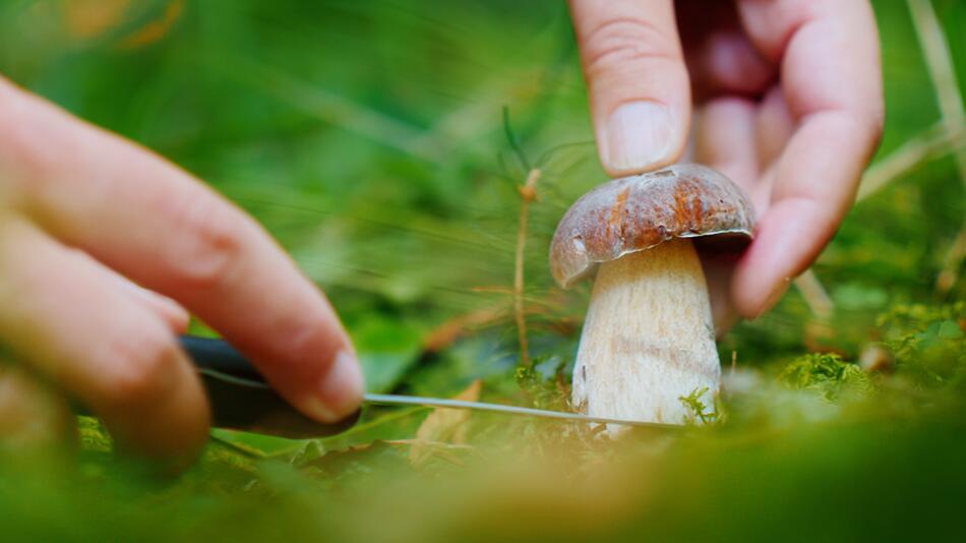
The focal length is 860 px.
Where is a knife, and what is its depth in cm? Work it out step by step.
Location: (286, 421)
Opposite edges: (204, 384), (676, 425)
Size in the image = √((676 − 204)² + (425 − 384)²) = 474 px
Physical size ≈ 8.0 cm
Distance from the camera = focal length × physical size / size in the image = 860 × 8.0 / 474 = 14.5 cm
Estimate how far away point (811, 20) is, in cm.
24.2
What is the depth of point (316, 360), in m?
0.137
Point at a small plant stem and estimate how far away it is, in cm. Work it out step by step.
Location: (518, 263)
Opposite edges: (520, 363), (532, 168)
Size in the image = √((532 − 520)² + (363 − 168)²) = 195 px
Physical size ≈ 4.9 cm
Distance from the camera = focal length × physical size / size in the image = 860 × 4.9 / 195 = 21.6 cm
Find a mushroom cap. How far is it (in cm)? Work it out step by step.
Location: (650, 219)
Opposite edges: (552, 241), (745, 196)
Size in the image = √((745 − 552)² + (241 − 196)²) = 198 px
Physical size ≈ 4.1 cm
Distance from the camera = focal length × physical size / size in the image = 860 × 4.1 / 198 = 17.8 cm
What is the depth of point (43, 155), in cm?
11.5
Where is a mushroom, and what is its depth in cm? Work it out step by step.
Location: (648, 288)
Opposite edges: (627, 418), (668, 168)
Size in the image = √((668 − 627)² + (418 − 168)²) = 253 px
Physical size ≈ 5.4 cm
Distance from the camera = focal length × physical size / size in the image = 860 × 5.4 / 253 = 18.4 cm
